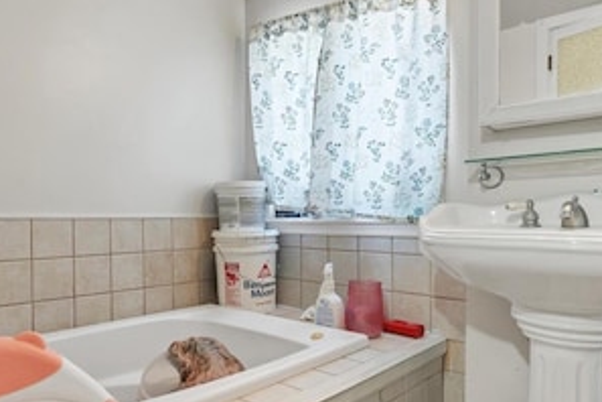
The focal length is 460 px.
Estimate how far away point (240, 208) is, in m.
1.970
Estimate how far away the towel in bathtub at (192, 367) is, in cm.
130.3
